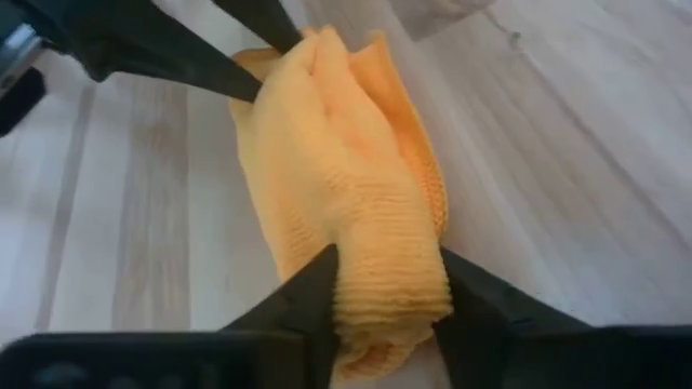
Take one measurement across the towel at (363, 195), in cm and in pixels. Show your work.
Actual size ≈ 6.6 cm
Opposite edges: (263, 230), (438, 170)
Apparent size = √((438 − 263)² + (230 − 170)²) = 185 px
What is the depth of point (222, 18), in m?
0.238
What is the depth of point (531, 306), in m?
0.065
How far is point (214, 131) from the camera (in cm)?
18.8
